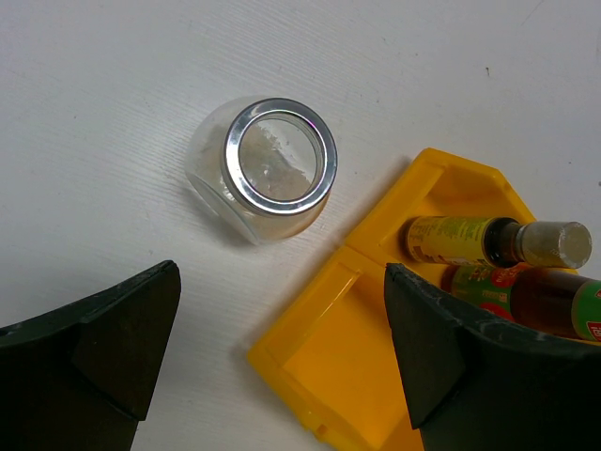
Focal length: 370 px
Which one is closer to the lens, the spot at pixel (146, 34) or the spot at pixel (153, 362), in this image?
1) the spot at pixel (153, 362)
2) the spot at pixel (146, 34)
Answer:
1) the spot at pixel (153, 362)
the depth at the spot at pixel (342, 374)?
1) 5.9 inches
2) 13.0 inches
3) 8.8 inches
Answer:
2) 13.0 inches
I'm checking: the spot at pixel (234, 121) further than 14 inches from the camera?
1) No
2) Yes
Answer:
1) No
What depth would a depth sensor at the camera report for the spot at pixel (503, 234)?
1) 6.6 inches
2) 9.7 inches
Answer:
2) 9.7 inches
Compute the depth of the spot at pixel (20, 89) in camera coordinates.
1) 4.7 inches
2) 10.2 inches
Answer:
2) 10.2 inches
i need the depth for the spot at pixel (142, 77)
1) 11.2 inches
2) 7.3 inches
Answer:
1) 11.2 inches
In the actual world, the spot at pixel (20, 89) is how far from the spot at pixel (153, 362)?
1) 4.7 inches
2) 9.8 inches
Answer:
2) 9.8 inches
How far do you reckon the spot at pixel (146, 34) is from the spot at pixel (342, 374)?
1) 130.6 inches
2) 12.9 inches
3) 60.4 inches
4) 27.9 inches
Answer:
2) 12.9 inches
